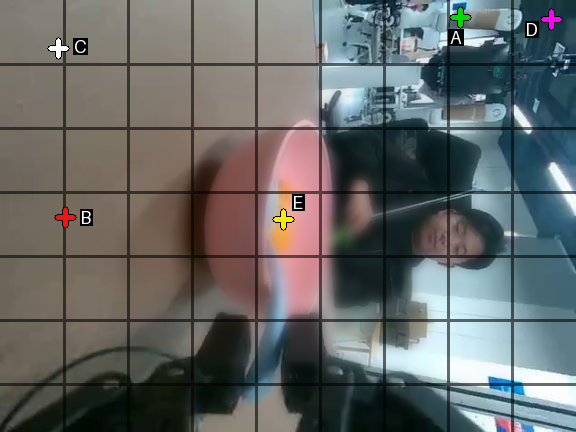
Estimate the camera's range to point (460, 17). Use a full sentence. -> Point (460, 17) is at a depth of 1716mm.
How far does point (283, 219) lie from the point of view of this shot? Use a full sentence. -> Seen from the camera, point (283, 219) lies at a depth of 266mm.
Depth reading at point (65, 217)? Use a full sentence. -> In this image, the depth of point (65, 217) is roughly 127mm.
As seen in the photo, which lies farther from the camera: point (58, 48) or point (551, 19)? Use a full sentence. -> Depth comparison of point (58, 48) and point (551, 19): the farther is point (551, 19).
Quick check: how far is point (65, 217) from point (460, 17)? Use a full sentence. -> Point (65, 217) and point (460, 17) sit about 2097mm from each other.
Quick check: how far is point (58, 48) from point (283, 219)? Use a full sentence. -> A straight line from point (58, 48) to point (283, 219) would be 175mm long.
